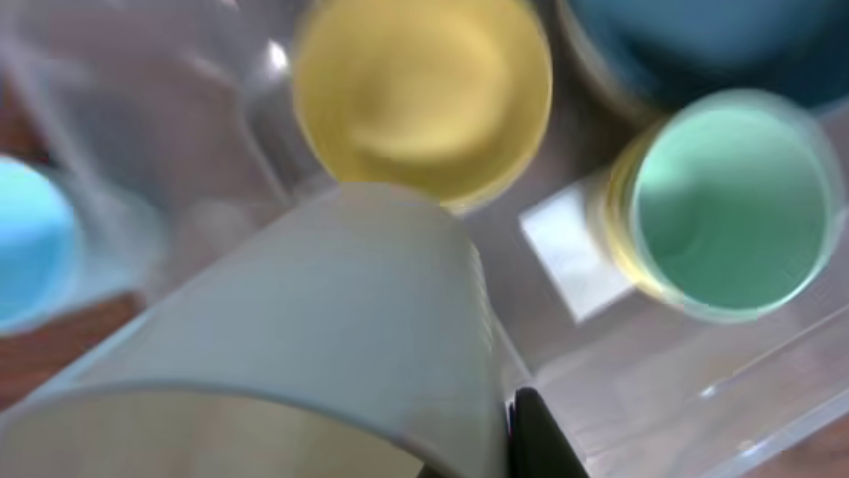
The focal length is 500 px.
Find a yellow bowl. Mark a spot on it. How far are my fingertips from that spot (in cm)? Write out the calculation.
Where the fingertips would meet: at (486, 413), depth ≈ 9.5 cm
Yellow bowl: at (420, 86), depth ≈ 27.6 cm
Forward = object depth - fingertip depth = 27.6 - 9.5 = 18.1 cm
Right of the fingertips ≈ -3.8 cm
Down from the fingertips ≈ -11.8 cm
Total distance = sqrt(forward^2 + right^2 + down^2) = sqrt(18.1^2 + (-3.8)^2 + (-11.8)^2) = 21.9 cm
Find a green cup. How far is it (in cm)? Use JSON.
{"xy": [733, 205], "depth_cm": 24.2}
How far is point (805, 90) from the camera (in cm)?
22.9
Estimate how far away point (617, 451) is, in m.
0.31
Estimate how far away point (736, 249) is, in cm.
23.1
